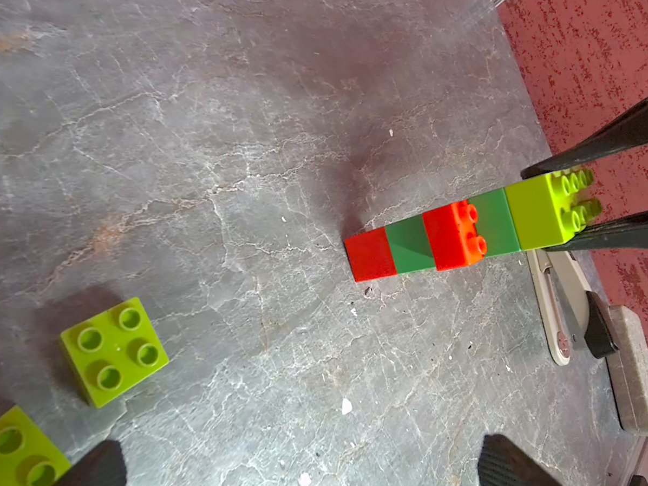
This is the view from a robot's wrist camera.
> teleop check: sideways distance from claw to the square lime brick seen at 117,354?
I need to move sideways to line up with the square lime brick seen at 117,354, and the move is 7.7 centimeters to the left.
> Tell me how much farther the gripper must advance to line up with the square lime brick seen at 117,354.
Along the tool axis, the square lime brick seen at 117,354 sits beyond the tool tip by 5.4 centimeters.
